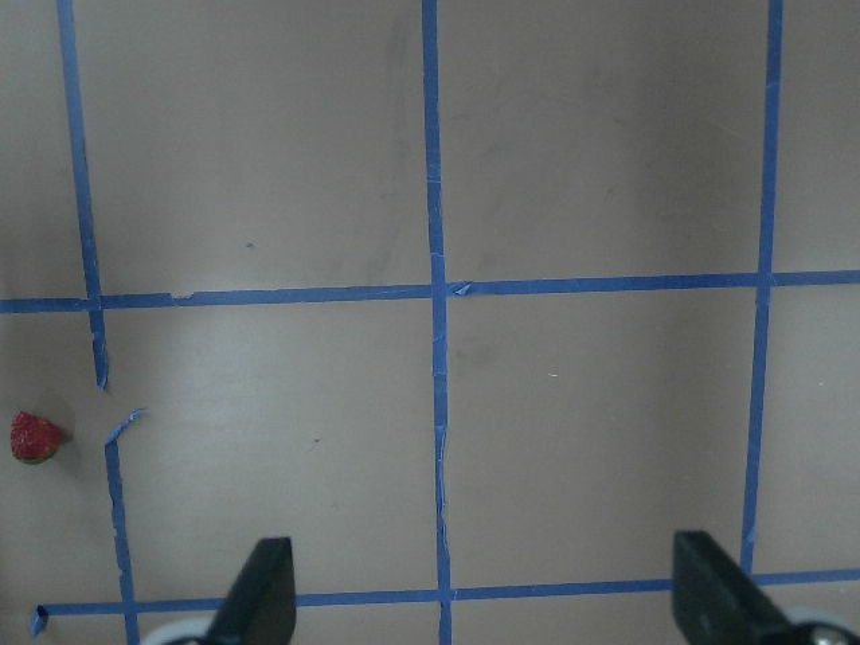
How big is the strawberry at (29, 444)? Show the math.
Physical size: about 3.2 cm
Endpoints: (22, 461), (43, 418)
Size in pixels = sqrt((43 - 22)^2 + (461 - 418)^2) = 48 px
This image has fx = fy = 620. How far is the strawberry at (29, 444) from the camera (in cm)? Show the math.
Distance = focal length * physical size / size in pixels = 620 * 3.2 / 48 = 41.3 cm
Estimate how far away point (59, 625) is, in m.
0.477
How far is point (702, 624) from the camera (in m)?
0.130
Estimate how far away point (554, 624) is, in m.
0.487
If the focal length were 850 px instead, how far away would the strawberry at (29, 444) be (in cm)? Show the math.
Distance = focal length * physical size / size in pixels = 850 * 3.2 / 48 = 56.7 cm
